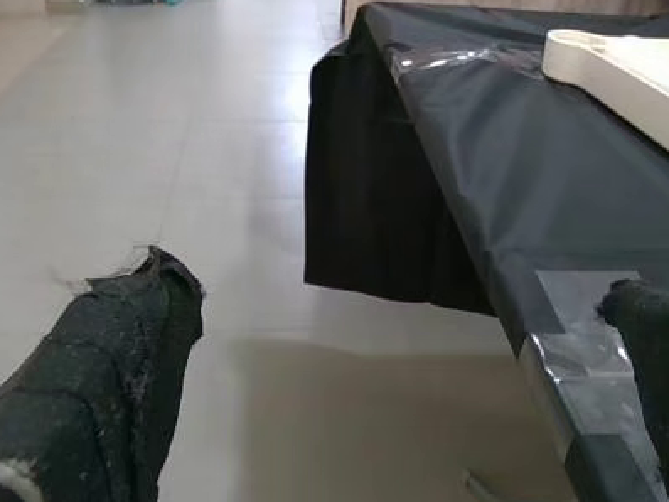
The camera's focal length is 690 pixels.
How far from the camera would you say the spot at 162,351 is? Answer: 87 mm
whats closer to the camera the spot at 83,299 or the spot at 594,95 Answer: The spot at 83,299
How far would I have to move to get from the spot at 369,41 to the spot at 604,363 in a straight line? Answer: 603 mm
